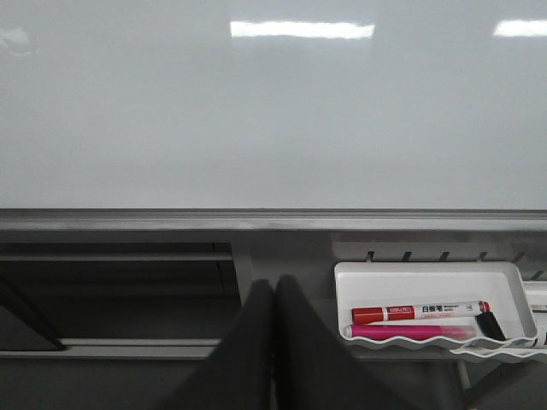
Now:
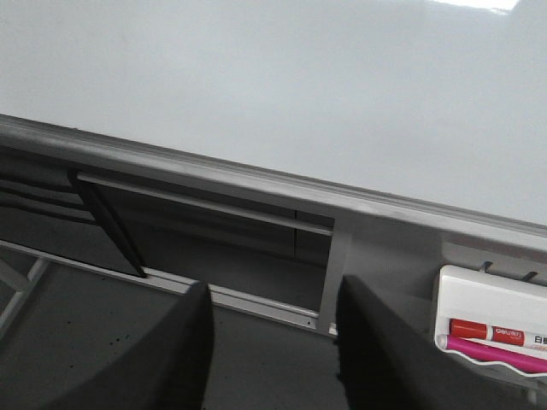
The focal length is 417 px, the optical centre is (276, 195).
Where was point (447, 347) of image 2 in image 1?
[352, 335]
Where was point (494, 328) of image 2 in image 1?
[388, 308]
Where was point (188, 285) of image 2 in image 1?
[116, 347]
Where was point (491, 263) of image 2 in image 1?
[373, 252]
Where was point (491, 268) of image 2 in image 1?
[375, 257]
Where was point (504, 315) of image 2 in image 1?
[394, 295]
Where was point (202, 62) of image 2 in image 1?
[64, 122]
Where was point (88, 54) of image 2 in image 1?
out of view
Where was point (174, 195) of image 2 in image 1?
[71, 254]
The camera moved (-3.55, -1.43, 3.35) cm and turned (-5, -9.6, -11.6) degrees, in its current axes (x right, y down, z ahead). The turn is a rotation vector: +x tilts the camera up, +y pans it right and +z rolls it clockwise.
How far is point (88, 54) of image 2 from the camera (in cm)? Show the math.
Match in image 1: out of view, so can't triangulate
Depth by eye ≈ 31.9 cm
